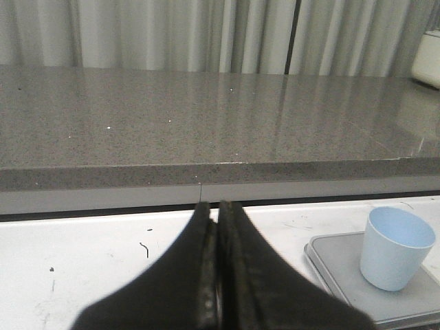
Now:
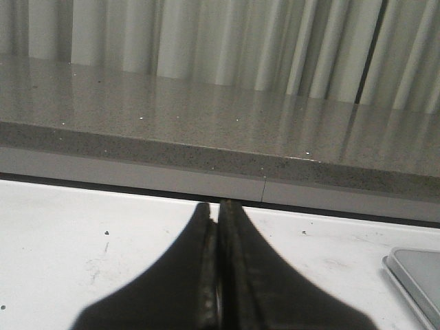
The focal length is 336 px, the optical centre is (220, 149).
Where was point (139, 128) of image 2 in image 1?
[69, 152]
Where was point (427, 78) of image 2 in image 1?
[348, 42]
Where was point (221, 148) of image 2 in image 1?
[153, 164]
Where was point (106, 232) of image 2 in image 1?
[51, 269]
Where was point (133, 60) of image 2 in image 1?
[54, 53]
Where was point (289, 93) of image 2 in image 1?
[222, 72]
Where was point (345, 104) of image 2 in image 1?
[275, 77]
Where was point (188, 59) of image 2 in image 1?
[114, 46]
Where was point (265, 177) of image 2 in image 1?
[199, 183]
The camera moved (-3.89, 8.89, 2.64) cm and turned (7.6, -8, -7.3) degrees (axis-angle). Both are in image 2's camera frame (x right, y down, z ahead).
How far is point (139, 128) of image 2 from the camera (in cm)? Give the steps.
Match in image 1: (69, 152)
Lens distortion: small
Corrected for the turn = (69, 152) rotated by (-7.6, 8, 7.3) degrees = (120, 180)
Parallax in y = 180 - 128 = 52 px
Pixels from centre = 180 - 149 = 31 px
Depth = (focal length * move down - pixels from centre * move ahead) / parallax = (336 * 8.89 - 31 * 2.64) / 52 = (2987.04 - 81.84) / 52 = 2905.2 / 52 = 55.9 cm
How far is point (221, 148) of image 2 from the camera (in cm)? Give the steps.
Match in image 1: (153, 164)
Lens distortion: small
Corrected for the turn = (153, 164) rotated by (-7.6, 8, 7.3) degrees = (196, 203)
Parallax in y = 203 - 148 = 55 px
Pixels from centre = 203 - 149 = 54 px
Depth = (focal length * move down - pixels from centre * move ahead) / parallax = (336 * 8.89 - 54 * 2.64) / 55 = (2987.04 - 142.56) / 55 = 2844.48 / 55 = 51.7 cm
